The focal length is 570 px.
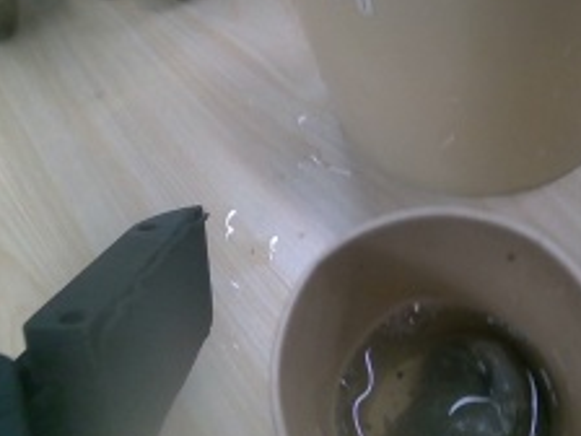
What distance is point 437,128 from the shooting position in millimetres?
198

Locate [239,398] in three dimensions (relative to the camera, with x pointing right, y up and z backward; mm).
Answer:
(-17, -65, -209)

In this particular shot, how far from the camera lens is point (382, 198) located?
238mm

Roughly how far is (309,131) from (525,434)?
16.8 cm

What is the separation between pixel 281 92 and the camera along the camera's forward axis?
29.0cm

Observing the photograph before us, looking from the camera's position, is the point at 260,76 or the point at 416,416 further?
the point at 260,76

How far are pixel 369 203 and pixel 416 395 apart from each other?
3.81 inches

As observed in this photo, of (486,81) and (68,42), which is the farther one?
(68,42)

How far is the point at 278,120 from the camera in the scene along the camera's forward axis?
0.915 ft

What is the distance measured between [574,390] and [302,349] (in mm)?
70

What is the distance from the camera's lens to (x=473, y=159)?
0.676ft

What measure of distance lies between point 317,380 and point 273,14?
244mm

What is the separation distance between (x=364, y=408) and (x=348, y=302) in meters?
0.036

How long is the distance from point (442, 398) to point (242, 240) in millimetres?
116

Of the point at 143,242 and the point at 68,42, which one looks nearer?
the point at 143,242

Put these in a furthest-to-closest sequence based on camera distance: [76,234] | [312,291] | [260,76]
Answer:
[260,76] → [76,234] → [312,291]

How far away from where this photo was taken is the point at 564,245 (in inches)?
8.07

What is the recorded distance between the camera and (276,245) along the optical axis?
0.786 feet

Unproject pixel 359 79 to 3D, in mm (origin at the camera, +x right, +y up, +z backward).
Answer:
(25, 51, -203)

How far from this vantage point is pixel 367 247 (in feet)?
0.456

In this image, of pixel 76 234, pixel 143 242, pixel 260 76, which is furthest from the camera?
pixel 260 76

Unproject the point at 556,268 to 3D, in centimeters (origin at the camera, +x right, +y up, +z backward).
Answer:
(6.1, -1.2, -12.2)

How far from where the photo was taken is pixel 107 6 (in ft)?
1.230
